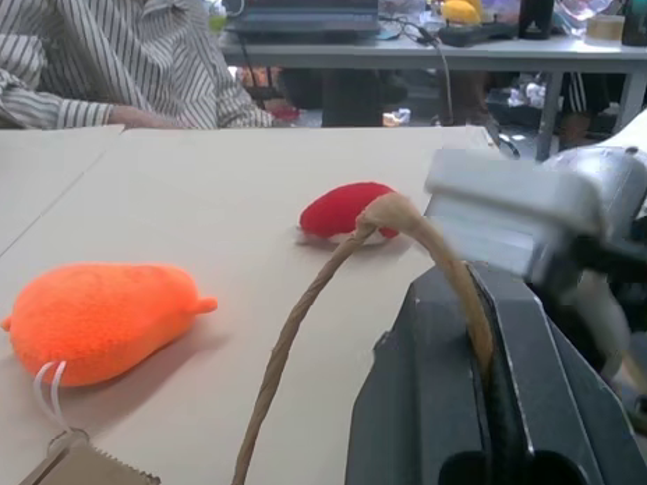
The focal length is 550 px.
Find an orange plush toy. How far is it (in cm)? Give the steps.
Pixel: (87, 321)
Edges: (84, 263), (134, 364)
Size in the image = √((134 - 84)² + (364 - 263)²) = 113 px
True size ≈ 6.4 cm
Depth = focal length · true size / size in the image = 550 · 6.4 / 113 = 31.2 cm
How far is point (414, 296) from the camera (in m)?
0.077
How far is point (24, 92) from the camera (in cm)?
78.4
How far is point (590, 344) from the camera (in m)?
0.204
